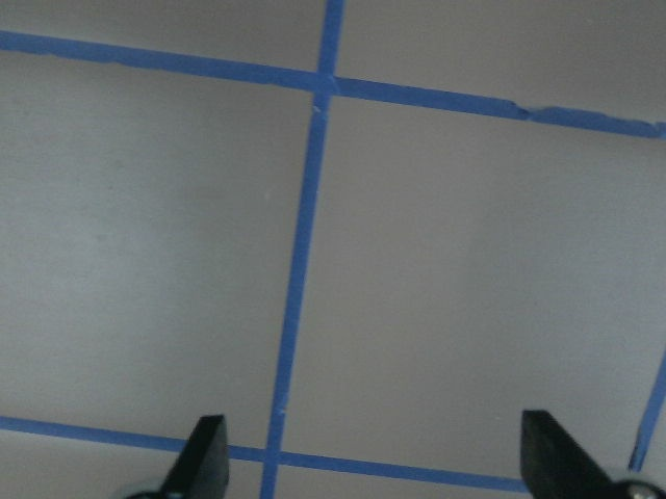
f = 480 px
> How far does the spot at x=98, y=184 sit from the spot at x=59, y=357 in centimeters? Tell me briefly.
11.7 centimetres
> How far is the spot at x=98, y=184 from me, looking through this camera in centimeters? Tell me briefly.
Roughly 28.4 centimetres from the viewpoint.
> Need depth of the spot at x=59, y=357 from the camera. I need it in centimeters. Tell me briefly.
31.0 centimetres or so.
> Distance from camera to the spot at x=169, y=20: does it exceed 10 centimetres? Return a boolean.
true
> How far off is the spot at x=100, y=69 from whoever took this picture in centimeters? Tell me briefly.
26.8 centimetres, roughly.
